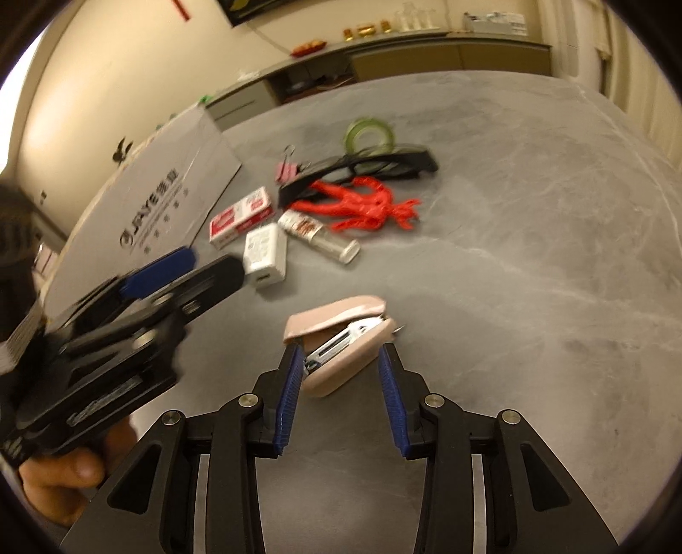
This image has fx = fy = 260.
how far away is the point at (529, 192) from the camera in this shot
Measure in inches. ~6 inches
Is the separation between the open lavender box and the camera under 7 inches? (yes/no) not visible
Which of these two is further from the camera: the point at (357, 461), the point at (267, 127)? the point at (267, 127)
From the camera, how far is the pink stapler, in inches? ~5 inches
